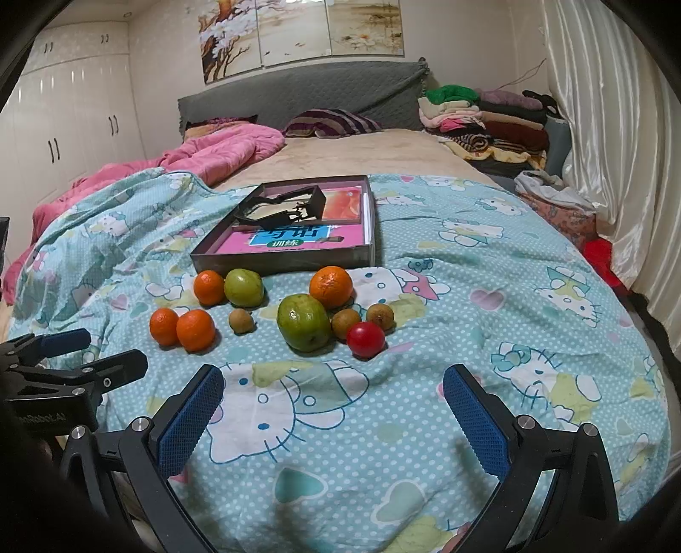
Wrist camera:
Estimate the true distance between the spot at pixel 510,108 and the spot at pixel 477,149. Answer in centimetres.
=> 47.5 centimetres.
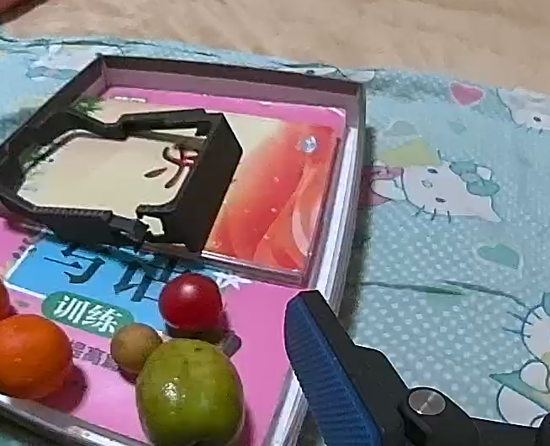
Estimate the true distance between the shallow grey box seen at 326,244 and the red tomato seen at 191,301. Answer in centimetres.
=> 8.7 centimetres.
